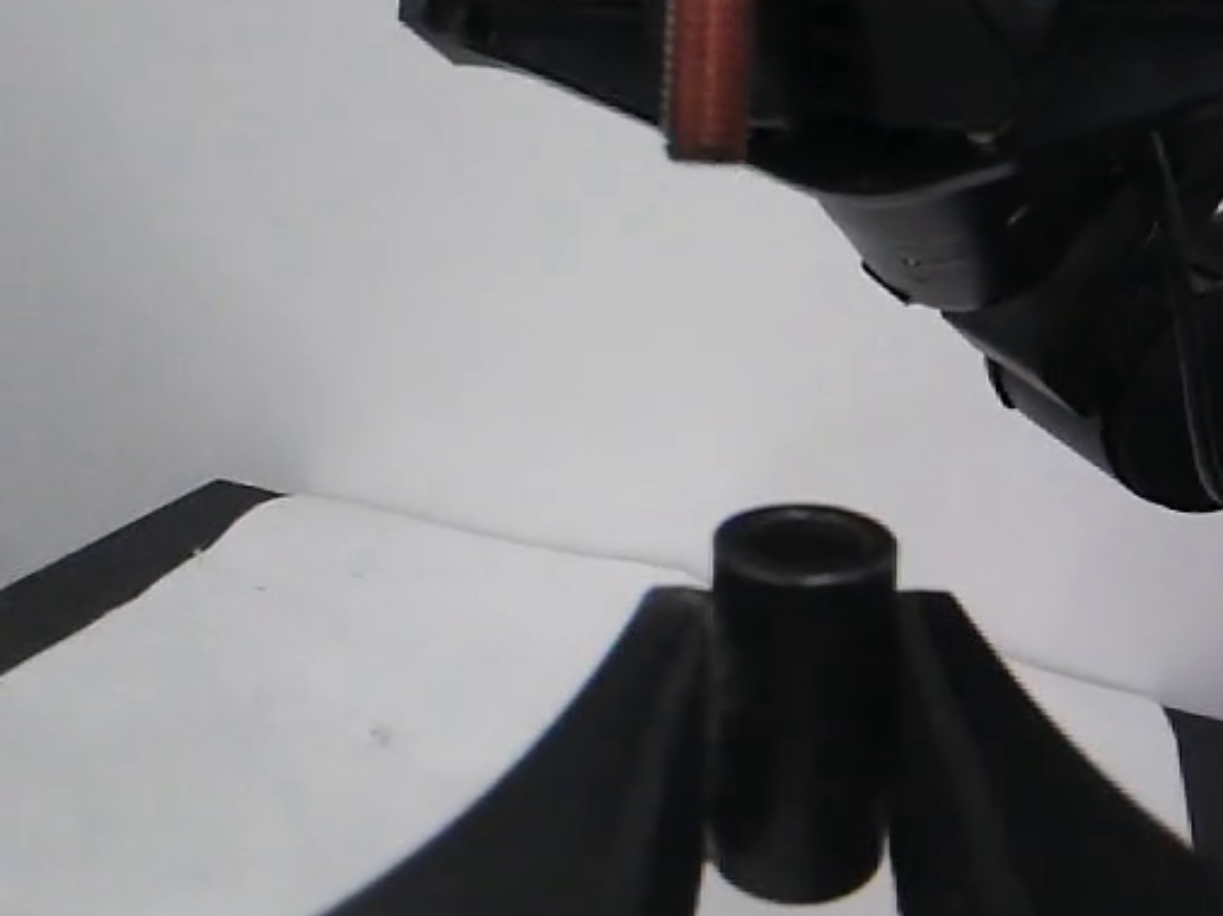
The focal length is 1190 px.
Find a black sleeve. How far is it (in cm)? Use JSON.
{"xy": [803, 779], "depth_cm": 10.4}
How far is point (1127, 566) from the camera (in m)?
0.716
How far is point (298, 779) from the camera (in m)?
0.548
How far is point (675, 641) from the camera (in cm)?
10.1
